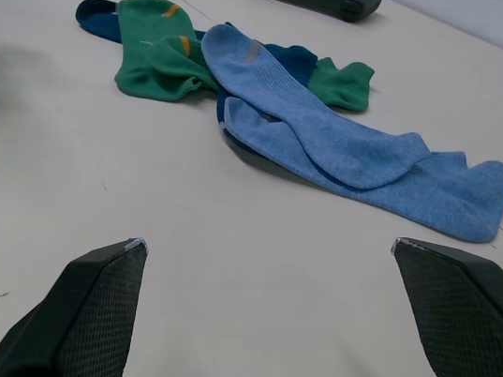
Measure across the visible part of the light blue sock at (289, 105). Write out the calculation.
Real size ~ 19.5 cm
Edges: (204, 56), (404, 172)
Size in the image = sqrt((404 - 204)**2 + (172 - 56)**2) = 231 px
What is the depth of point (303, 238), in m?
0.225
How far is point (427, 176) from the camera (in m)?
0.278
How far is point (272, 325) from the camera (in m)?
0.180
